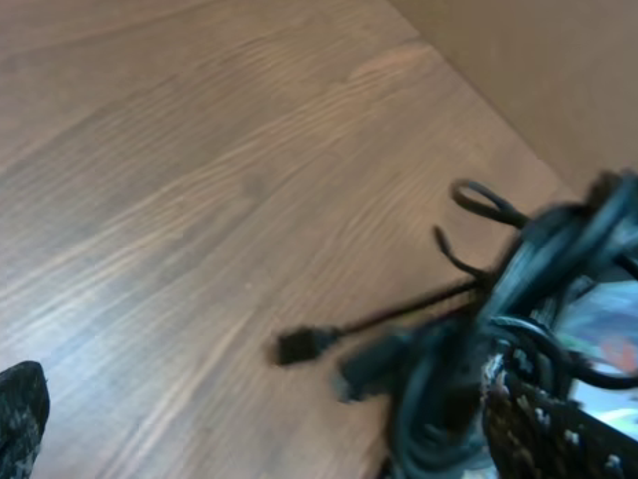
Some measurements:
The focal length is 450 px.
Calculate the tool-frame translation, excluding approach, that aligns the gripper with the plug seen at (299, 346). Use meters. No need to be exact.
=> Right by 0.03 meters, down by 0.25 meters
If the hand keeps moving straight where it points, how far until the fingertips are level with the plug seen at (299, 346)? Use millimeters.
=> 302 millimeters
